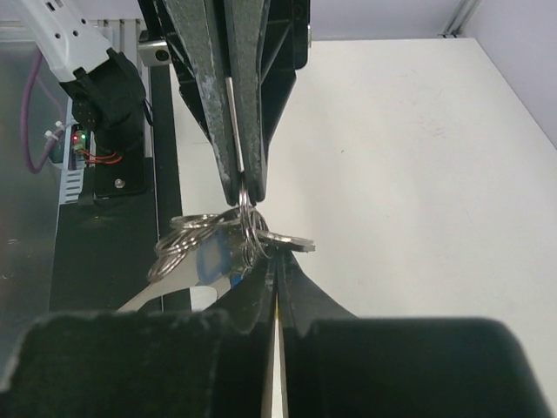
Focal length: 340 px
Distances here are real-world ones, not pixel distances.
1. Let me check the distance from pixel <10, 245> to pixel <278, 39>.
Around 46.8cm, point to point.
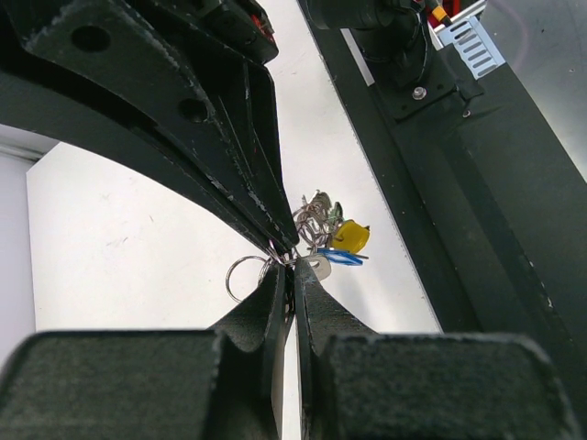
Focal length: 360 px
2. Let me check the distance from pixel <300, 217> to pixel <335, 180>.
Around 26.2cm, point to point.
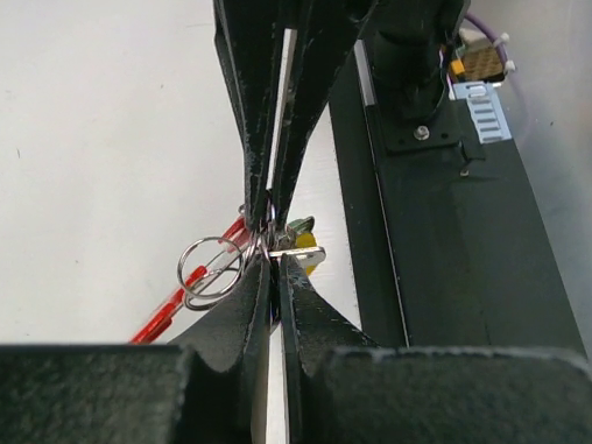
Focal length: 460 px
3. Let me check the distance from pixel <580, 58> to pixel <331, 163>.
Around 27.3cm, point to point.
